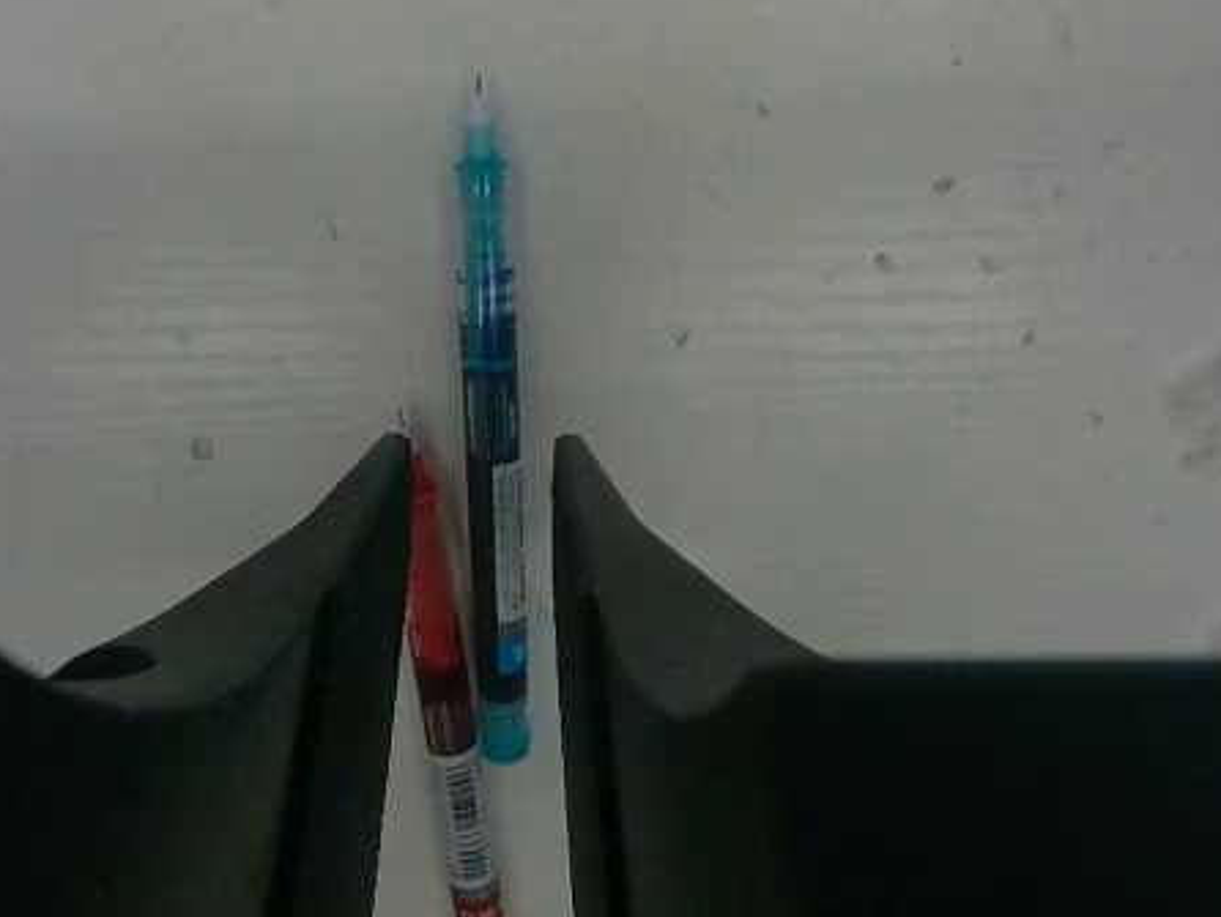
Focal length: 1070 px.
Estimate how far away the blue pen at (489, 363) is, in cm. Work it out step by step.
Actual size: about 12.3 cm
Opposite edges: (478, 77), (505, 761)
Apparent size = sqrt((505 - 478)^2 + (761 - 77)^2) = 685 px
Distance from the camera = focal length * actual size / apparent size = 1070 * 12.3 / 685 = 19.2 cm
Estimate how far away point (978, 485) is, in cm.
19.0
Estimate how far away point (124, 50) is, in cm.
17.2
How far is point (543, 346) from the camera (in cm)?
18.4
